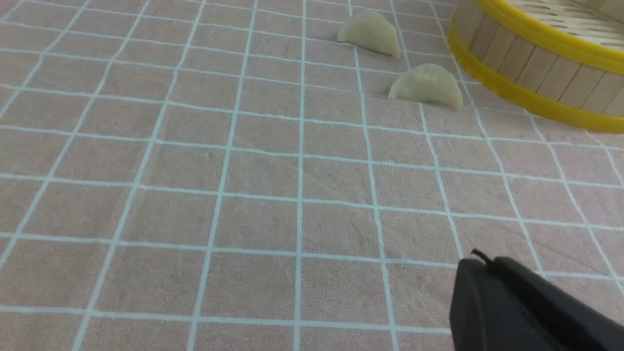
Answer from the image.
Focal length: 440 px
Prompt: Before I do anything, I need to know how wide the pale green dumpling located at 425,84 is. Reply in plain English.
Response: The true width of the pale green dumpling located at 425,84 is 1.3 in.

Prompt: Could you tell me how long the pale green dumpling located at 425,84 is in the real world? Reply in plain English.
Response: Judging from the image, the pale green dumpling located at 425,84 is about 2.1 in long.

